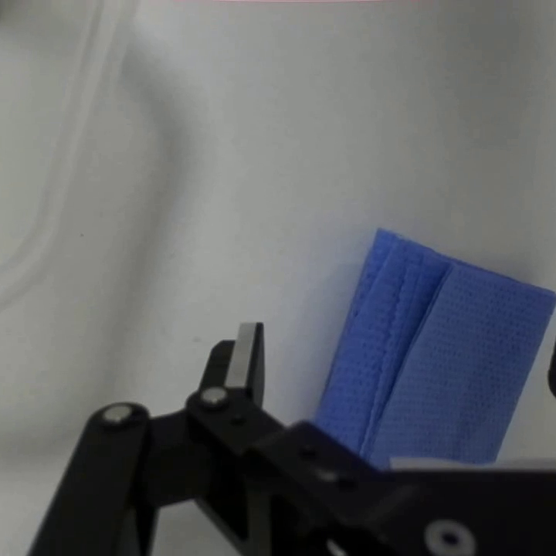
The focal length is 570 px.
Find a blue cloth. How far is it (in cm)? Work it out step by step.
Position in the image: (448, 321)
Opposite edges: (396, 456), (467, 264)
Apparent size = sqrt((467 - 396)^2 + (456 - 264)^2) = 205 px
Physical size: about 8.6 cm
Depth = focal length * physical size / apparent size = 570 * 8.6 / 205 = 23.9 cm
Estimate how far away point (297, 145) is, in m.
0.196
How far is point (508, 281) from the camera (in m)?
0.252
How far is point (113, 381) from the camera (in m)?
0.179
